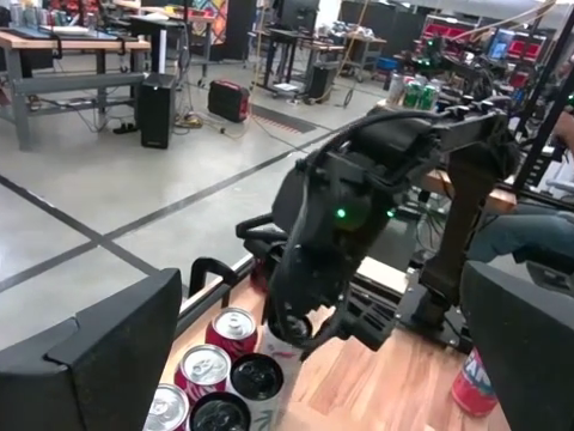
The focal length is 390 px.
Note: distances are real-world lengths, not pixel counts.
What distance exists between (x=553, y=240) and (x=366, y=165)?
1.797m

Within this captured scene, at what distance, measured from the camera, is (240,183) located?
3.299m

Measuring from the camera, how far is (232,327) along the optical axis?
471 millimetres

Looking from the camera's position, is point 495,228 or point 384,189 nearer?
point 384,189

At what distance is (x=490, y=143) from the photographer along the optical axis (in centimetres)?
50.1

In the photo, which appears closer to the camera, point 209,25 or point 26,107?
point 26,107

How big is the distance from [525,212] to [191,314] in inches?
65.34

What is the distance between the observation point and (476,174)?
1.826 feet

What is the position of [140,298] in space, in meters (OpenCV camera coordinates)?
(-0.032, 0.018, 0.084)

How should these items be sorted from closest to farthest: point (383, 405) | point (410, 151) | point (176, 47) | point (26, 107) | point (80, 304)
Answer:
point (410, 151)
point (383, 405)
point (80, 304)
point (26, 107)
point (176, 47)

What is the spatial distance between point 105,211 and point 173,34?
99.65 inches

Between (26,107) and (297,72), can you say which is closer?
(26,107)

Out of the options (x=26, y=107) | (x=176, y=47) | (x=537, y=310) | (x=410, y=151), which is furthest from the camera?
(x=176, y=47)

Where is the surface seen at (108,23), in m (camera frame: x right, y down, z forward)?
(-1.658, -1.779, 3.523)

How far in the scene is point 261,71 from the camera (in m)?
5.819

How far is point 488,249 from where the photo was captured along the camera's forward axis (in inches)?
73.54

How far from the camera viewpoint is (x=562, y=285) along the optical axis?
1866mm

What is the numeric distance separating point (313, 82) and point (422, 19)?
1595mm

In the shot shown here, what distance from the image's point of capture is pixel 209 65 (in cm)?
591.0

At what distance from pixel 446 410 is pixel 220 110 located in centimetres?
453.2

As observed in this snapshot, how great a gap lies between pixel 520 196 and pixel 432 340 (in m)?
1.260

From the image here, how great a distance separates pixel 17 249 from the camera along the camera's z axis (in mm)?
2024

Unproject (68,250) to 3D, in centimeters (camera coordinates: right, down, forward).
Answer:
(-121.1, 19.6, 209.9)
